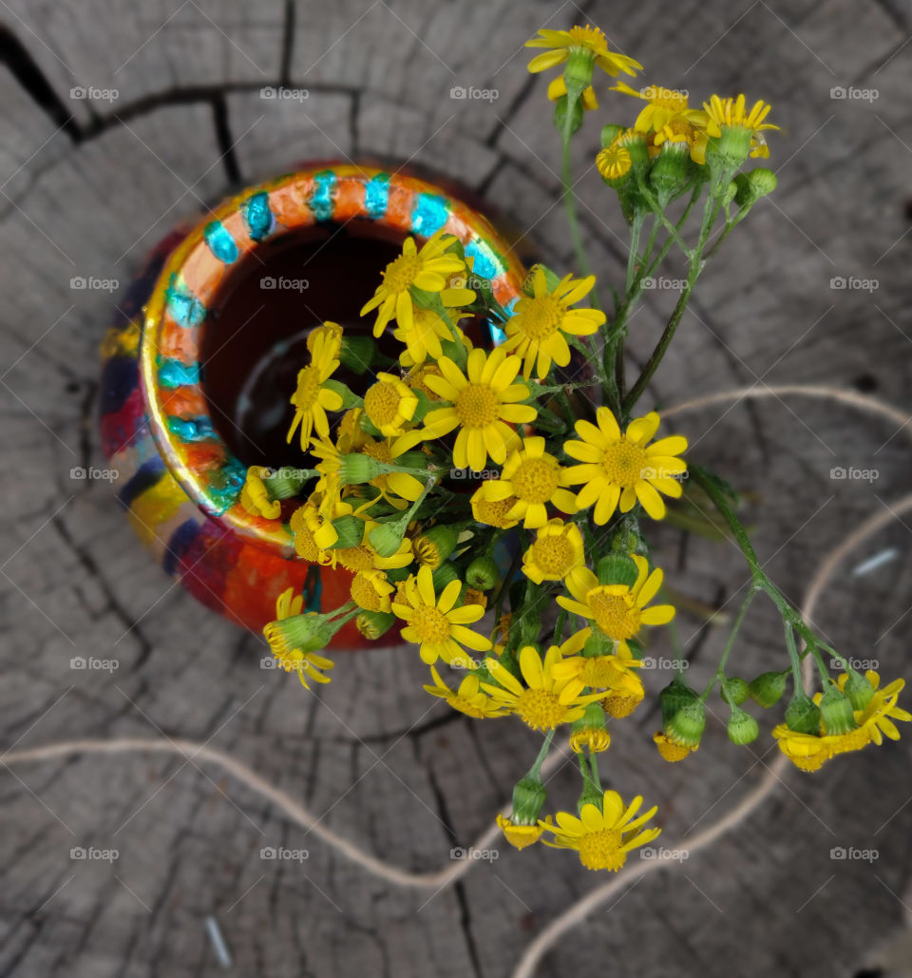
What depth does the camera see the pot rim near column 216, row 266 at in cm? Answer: 26.2 cm
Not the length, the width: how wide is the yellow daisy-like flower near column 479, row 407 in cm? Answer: 2.1 cm
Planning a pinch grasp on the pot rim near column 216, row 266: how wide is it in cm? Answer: 7.6 cm
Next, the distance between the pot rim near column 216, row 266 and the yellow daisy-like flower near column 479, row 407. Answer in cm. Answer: 8.0 cm
